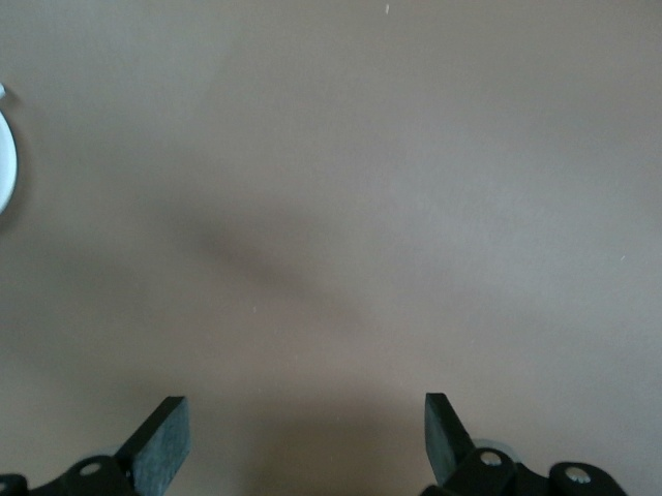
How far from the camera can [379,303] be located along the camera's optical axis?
15.50 inches

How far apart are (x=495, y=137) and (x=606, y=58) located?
11.8cm

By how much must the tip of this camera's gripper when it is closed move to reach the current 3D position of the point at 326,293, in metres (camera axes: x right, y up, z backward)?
(0.003, 0.022, -0.229)

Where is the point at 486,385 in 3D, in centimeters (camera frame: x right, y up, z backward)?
(15.4, -13.5, -40.3)

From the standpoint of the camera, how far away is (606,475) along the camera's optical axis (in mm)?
95

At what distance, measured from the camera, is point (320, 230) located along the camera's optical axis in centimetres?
38.5

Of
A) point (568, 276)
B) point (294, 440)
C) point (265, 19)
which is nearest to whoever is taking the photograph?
point (265, 19)

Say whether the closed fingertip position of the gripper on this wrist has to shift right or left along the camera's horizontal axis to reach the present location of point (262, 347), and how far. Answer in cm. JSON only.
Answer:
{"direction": "left", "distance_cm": 6.2}

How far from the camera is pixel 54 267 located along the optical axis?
395mm

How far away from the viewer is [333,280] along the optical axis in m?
0.391

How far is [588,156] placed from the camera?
371 mm

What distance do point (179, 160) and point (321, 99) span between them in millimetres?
145

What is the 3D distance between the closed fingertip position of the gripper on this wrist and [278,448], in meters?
0.296

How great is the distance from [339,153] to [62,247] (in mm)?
287

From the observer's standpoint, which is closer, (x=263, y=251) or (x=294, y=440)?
(x=263, y=251)

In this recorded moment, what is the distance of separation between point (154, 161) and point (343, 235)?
0.632ft

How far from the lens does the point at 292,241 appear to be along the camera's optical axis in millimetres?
387

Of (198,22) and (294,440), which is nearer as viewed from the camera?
(198,22)

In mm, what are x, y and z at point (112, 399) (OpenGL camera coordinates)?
(-231, -153, -414)

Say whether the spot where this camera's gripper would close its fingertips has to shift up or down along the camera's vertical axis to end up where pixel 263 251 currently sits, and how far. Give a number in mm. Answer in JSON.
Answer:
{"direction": "up", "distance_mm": 63}

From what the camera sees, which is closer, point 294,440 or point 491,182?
point 491,182

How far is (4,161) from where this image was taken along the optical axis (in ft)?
1.222

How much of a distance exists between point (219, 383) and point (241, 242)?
149 mm

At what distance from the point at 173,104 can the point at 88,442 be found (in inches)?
14.20

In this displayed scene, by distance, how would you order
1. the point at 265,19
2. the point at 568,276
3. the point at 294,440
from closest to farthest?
the point at 265,19 < the point at 568,276 < the point at 294,440

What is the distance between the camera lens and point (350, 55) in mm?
362

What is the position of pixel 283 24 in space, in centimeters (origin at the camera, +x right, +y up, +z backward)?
(-4.5, 20.6, -35.9)
